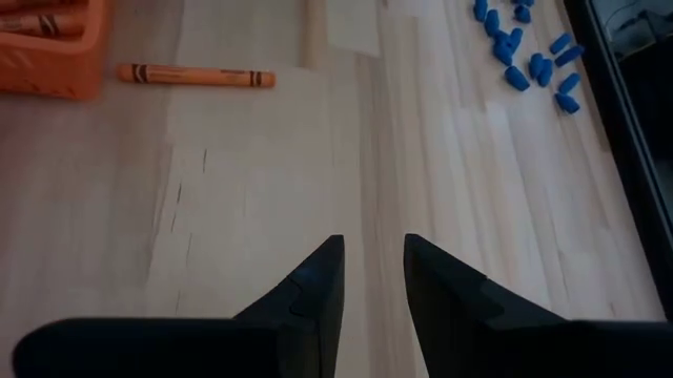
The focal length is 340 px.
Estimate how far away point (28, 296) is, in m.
0.14
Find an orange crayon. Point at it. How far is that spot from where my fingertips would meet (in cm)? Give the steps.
Where the fingertips would meet: pixel (373, 248), depth ≈ 10.9 cm
Orange crayon: pixel (195, 77), depth ≈ 18.9 cm
Forward = object depth − fingertip depth = 18.9 − 10.9 = 8.0 cm
Right of the fingertips ≈ -9.2 cm
Down from the fingertips ≈ -8.2 cm
Straight-line distance = √(forward² + right² + down²) = √(8.0² + (-9.2)² + (-8.2)²) = 14.7 cm
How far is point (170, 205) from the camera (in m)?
0.17
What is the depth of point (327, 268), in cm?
8.0
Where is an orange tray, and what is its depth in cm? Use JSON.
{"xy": [42, 47], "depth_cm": 13.0}
